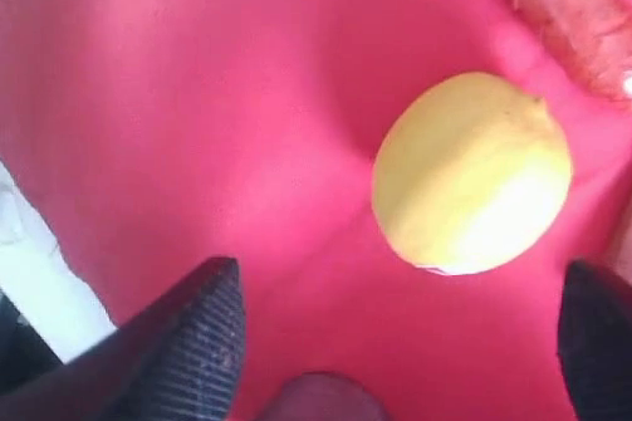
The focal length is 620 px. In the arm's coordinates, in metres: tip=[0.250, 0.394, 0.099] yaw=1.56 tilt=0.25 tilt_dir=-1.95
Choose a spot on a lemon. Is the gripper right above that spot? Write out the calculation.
Lemon: pixel (473, 166)
Where the gripper would land: (450, 196)
Offset right in the image ≈ 0.006 m
Offset up in the image ≈ 0.009 m
Image right, in the arm's axes = (cos(yaw), sin(yaw)) = (cos(1.56), sin(1.56)) = (0.011, 1.000)
Image up, in the arm's axes = (-sin(yaw), cos(yaw)) = (-1.000, 0.011)
Move = offset right × image right + offset up × image up = 0.006 × (0.011, 1.000) + 0.009 × (-1.000, 0.011) = (-0.009, 0.006) m
New position = tip + move = (0.250, 0.394) + (-0.009, 0.006) = (0.241, 0.400) m
Length of the move = √((-0.009)² + 0.006²) = 0.011 m
Lined up (within 0.02 m)? 0.011 < 0.02, so yes
